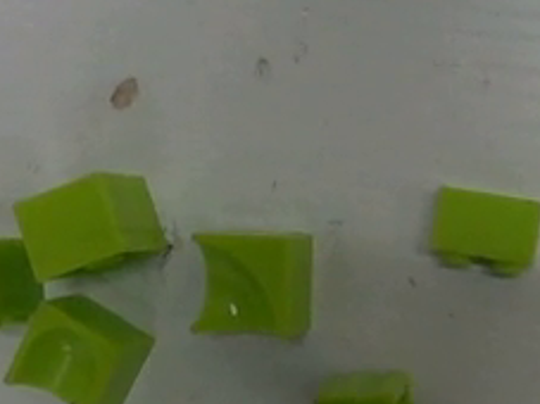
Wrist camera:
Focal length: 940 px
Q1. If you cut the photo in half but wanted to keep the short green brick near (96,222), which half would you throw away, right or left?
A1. right

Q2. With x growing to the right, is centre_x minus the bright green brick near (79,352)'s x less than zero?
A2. no

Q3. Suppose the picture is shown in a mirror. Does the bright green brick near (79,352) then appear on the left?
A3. no

